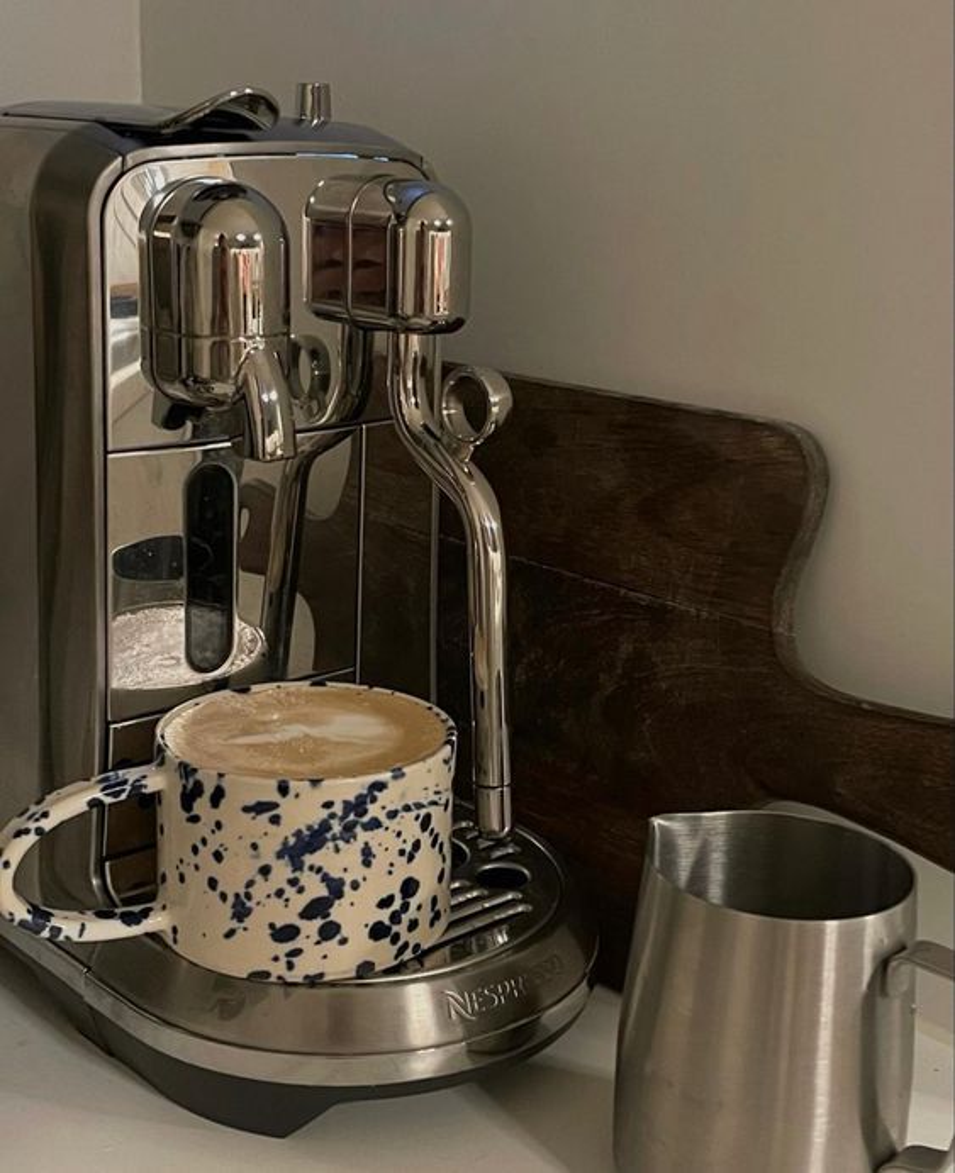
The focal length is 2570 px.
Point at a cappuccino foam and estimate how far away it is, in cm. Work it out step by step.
Position in the image: (306, 733)
Endpoints: (163, 736), (441, 729)
Span in pixels = √((441 − 163)² + (736 − 729)²) = 278 px
Actual span ≈ 8.3 cm
Distance from the camera = focal length × actual span ÷ span in pixels = 2570 × 8.3 ÷ 278 = 76.7 cm
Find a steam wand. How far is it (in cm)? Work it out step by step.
Position in the image: (480, 543)
Endpoints: (433, 336), (508, 831)
Span in pixels = √((508 − 433)² + (831 − 336)²) = 501 px
Actual span ≈ 15.1 cm
Distance from the camera = focal length × actual span ÷ span in pixels = 2570 × 15.1 ÷ 501 = 77.5 cm
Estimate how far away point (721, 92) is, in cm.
79.2
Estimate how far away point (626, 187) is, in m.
0.82
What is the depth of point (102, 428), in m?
0.76
